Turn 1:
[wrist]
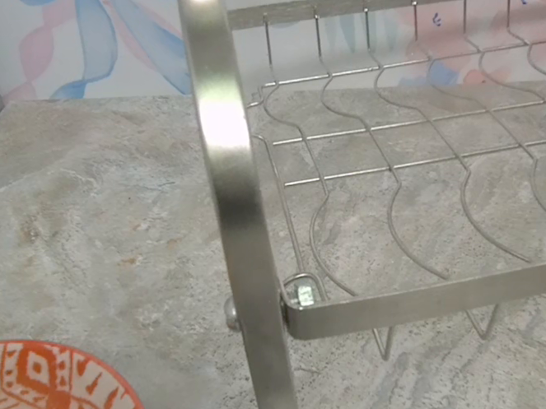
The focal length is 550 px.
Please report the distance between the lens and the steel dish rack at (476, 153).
35 cm
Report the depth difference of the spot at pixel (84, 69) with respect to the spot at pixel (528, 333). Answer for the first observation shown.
25 cm
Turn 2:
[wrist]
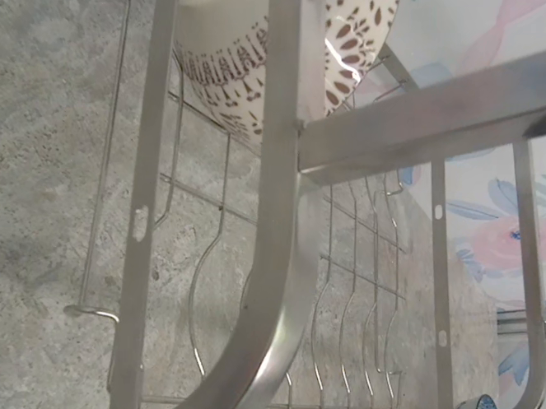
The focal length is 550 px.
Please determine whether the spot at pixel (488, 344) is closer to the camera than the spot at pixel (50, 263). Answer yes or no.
no
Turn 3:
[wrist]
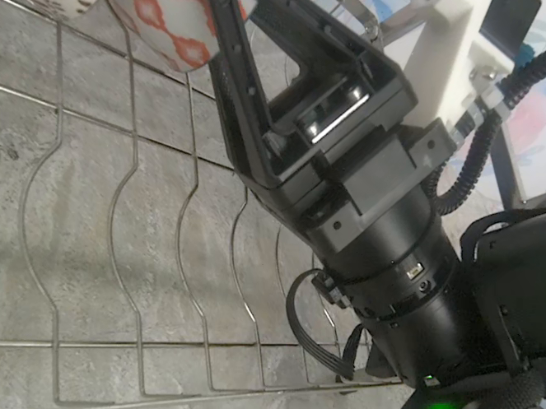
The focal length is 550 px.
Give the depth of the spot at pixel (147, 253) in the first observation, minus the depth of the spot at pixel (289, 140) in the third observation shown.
10 cm
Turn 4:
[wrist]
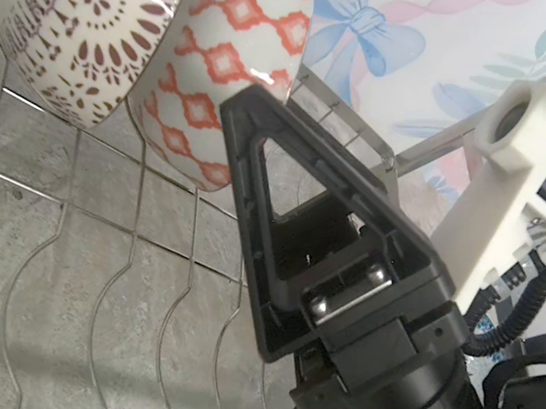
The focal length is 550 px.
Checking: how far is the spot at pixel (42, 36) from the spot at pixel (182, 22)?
5 cm
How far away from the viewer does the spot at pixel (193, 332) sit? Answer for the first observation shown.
26 cm
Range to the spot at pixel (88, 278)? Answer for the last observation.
29 cm
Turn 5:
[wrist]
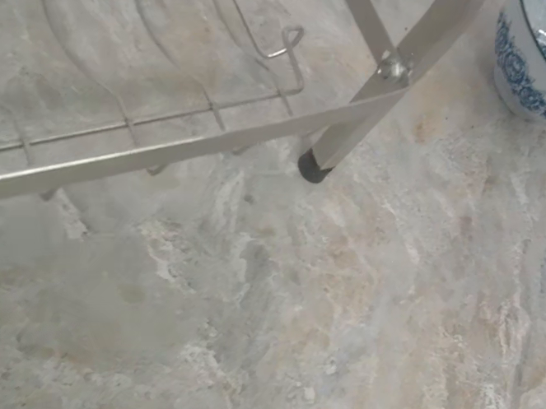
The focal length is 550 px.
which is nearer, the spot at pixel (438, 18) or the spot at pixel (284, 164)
the spot at pixel (438, 18)
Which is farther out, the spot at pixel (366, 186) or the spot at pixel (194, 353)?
the spot at pixel (366, 186)
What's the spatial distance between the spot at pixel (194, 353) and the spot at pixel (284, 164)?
10 cm
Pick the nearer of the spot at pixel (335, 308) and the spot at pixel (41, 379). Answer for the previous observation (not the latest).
the spot at pixel (335, 308)
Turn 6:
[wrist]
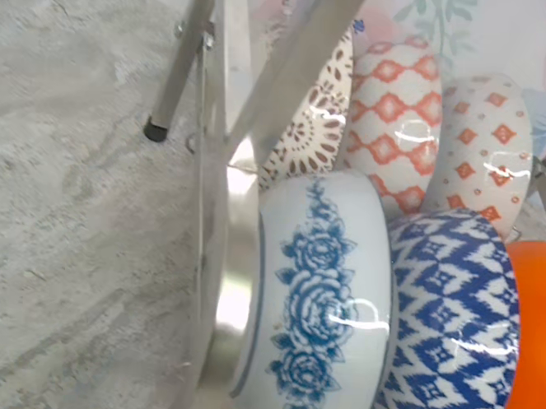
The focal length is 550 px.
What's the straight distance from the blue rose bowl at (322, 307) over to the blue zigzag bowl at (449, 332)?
6 cm
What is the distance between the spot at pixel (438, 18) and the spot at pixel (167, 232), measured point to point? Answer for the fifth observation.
13 cm
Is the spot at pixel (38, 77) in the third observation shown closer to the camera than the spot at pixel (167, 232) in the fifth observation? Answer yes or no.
no
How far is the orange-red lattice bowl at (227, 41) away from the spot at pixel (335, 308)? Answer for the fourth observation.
10 cm
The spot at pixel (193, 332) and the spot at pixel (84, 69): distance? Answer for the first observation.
31 cm
